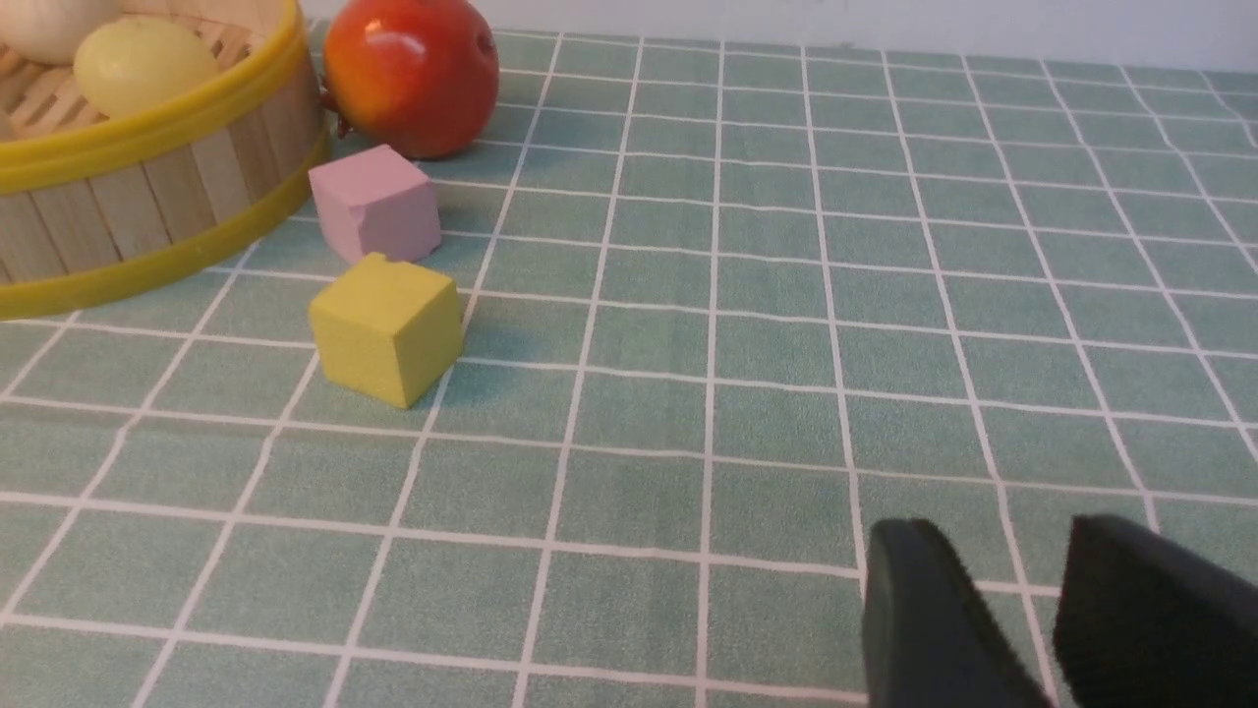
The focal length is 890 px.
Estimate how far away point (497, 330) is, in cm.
34.5
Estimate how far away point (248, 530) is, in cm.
27.2
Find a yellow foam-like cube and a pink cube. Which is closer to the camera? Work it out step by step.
Yellow foam-like cube: at (386, 327), depth ≈ 28.9 cm
Pink cube: at (373, 190), depth ≈ 34.7 cm
Compare the depths: 28.9 < 34.7
Answer: yellow foam-like cube
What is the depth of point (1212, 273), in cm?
39.2
